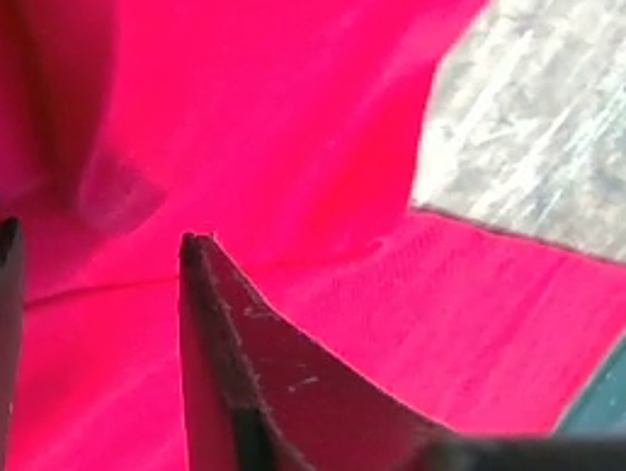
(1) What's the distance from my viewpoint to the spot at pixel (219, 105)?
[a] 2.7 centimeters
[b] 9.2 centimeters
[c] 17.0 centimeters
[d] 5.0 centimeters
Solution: [c] 17.0 centimeters
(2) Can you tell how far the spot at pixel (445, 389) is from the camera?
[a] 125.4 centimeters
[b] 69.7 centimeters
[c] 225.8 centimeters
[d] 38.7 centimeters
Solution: [d] 38.7 centimeters
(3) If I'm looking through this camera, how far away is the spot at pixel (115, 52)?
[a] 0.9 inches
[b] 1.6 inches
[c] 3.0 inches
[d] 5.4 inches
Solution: [d] 5.4 inches
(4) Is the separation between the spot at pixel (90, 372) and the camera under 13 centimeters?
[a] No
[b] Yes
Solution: [a] No
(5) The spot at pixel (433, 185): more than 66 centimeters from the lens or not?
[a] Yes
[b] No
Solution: [b] No
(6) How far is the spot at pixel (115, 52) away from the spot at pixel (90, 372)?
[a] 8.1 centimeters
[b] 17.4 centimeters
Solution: [a] 8.1 centimeters
